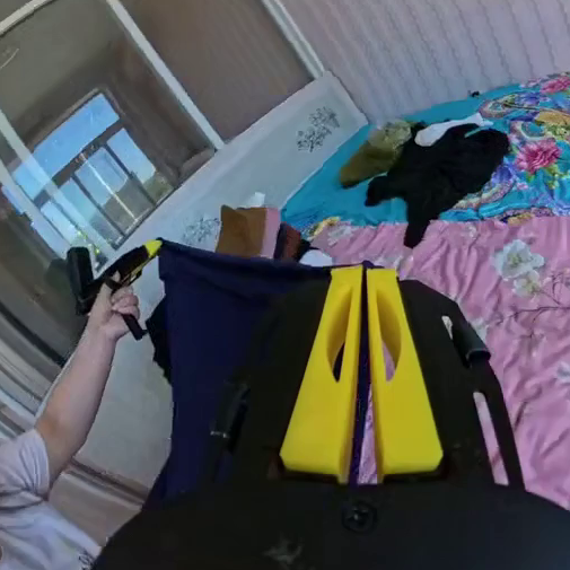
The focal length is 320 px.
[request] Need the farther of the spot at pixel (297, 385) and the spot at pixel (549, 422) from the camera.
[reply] spot at pixel (549, 422)
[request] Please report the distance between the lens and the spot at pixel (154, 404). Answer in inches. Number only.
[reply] 68.2
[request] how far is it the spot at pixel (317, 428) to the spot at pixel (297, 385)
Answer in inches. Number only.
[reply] 0.5
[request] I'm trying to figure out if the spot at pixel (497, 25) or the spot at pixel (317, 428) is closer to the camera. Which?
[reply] spot at pixel (317, 428)
